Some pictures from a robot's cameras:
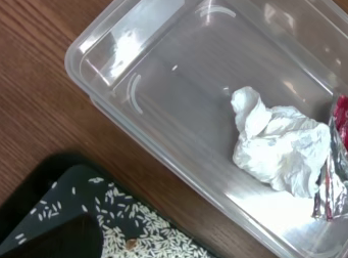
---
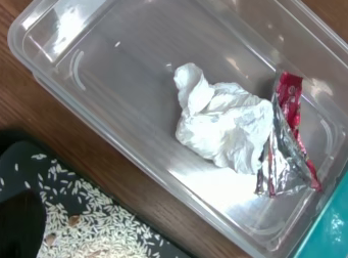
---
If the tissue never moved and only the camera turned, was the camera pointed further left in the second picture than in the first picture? No
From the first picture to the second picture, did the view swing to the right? Yes
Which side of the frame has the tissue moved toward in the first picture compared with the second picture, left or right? Right
